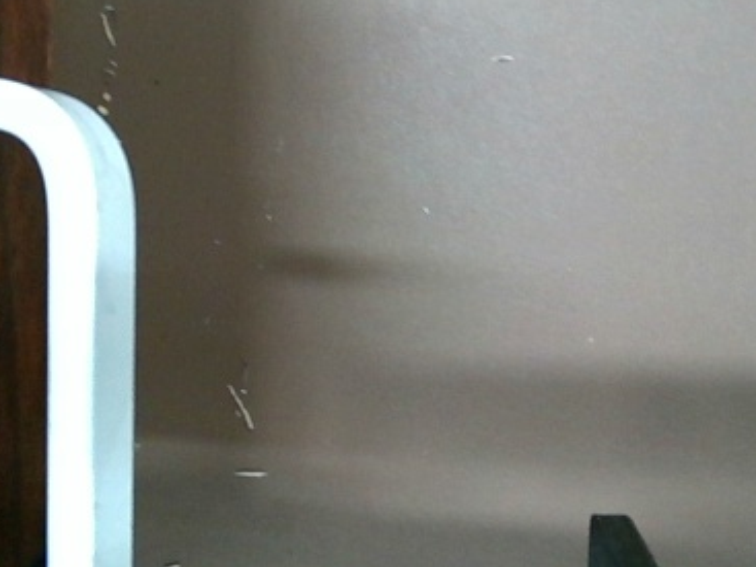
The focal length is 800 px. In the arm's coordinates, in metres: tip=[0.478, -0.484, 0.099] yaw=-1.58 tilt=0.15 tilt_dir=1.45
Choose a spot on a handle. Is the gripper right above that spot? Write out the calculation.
Handle: at (73, 141)
Where the gripper would land: (423, 391)
Gap right in the picture ≈ -0.026 m
Gap up in the picture ≈ 0.080 m
Picture right, in the arm's axes = (cos(yaw), sin(yaw)) = (cos(-1.58), sin(-1.58)) = (-0.009, -1.000)
Picture up, in the arm's axes = (-sin(yaw), cos(yaw)) = (1.000, -0.009)
Move = gap right × picture right + gap up × picture up = -0.026 × (-0.009, -1.000) + 0.080 × (1.000, -0.009) = (0.080, 0.025) m
New position = tip + move = (0.478, -0.484) + (0.080, 0.025) = (0.558, -0.459) m
Distance to move = √(0.080² + 0.025²) = 0.084 m
Lined up (within 0.02 m)? 0.084 ≥ 0.02, so no
